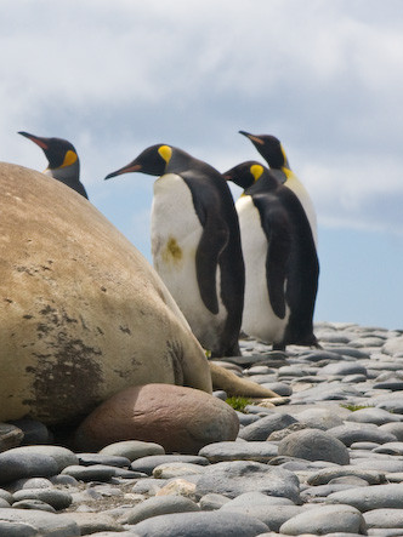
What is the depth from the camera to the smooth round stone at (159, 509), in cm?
621.1
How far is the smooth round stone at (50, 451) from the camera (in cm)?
778.9
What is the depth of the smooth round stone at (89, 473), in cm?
753.5
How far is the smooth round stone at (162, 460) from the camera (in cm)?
803.9
